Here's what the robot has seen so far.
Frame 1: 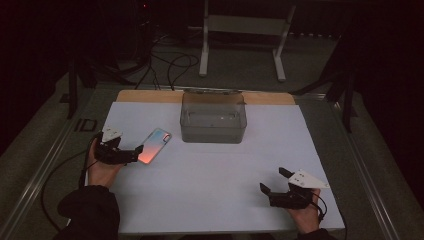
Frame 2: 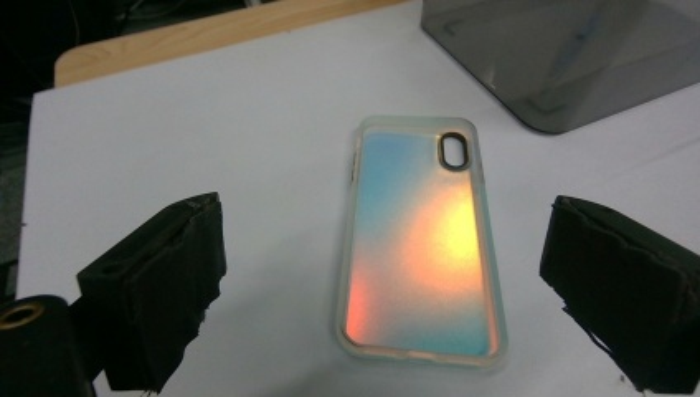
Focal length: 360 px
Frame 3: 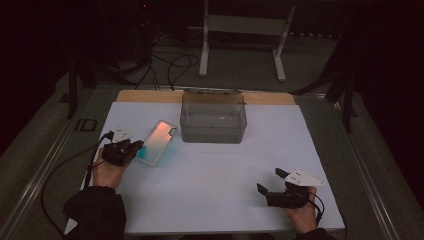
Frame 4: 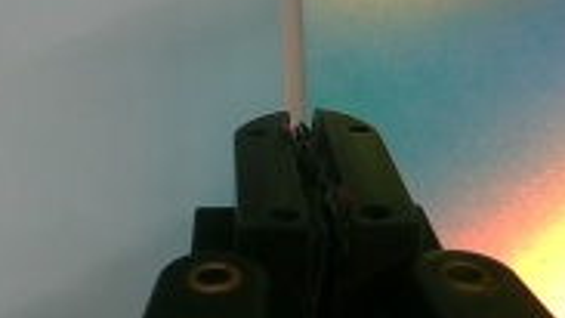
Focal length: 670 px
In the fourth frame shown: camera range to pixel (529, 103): 103 millimeters
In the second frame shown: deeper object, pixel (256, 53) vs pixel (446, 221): pixel (256, 53)
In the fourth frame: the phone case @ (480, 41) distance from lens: 108 millimeters
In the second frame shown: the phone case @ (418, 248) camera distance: 186 millimeters
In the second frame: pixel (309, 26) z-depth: 312 millimeters
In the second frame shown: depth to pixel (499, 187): 208 millimeters
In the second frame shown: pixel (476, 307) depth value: 168 millimeters
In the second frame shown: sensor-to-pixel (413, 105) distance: 251 millimeters
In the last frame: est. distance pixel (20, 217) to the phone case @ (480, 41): 144 millimeters
